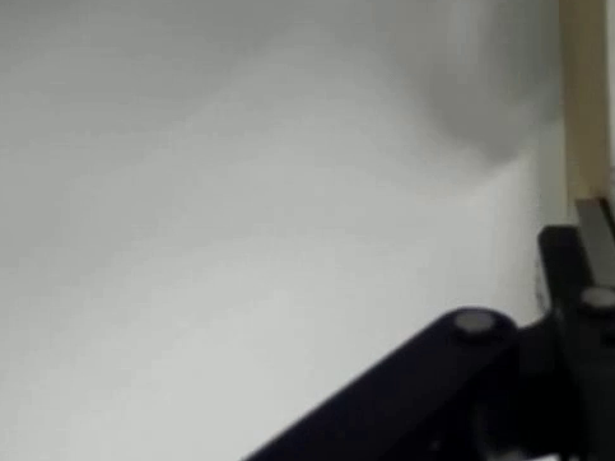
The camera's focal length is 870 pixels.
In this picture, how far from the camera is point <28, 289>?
Depth: 7.0 inches.
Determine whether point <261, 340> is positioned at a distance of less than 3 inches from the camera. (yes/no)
No.
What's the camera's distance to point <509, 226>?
7.2 inches, roughly.
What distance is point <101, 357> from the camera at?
That's 7.5 inches.
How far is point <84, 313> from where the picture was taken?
7.3 inches.
